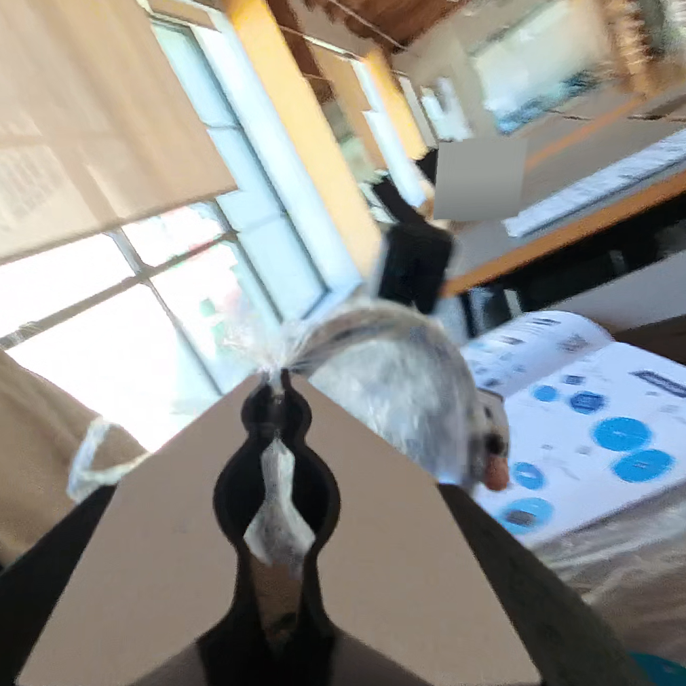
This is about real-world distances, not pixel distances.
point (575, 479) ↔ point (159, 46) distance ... 3.97 m
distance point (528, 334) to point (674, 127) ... 1.04 m
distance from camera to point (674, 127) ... 1.41 m
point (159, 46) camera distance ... 3.63 m
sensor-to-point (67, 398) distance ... 0.43 m
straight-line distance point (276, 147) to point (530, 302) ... 3.98 m
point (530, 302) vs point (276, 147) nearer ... point (530, 302)
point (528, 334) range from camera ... 0.63 m
